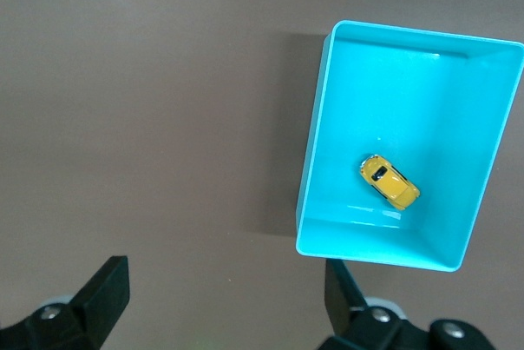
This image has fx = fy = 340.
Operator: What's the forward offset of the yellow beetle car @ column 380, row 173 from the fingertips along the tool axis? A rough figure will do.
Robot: About 36 centimetres
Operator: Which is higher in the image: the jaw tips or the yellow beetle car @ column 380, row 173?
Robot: The yellow beetle car @ column 380, row 173
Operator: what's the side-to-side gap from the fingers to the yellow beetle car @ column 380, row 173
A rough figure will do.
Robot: 21 centimetres to the right
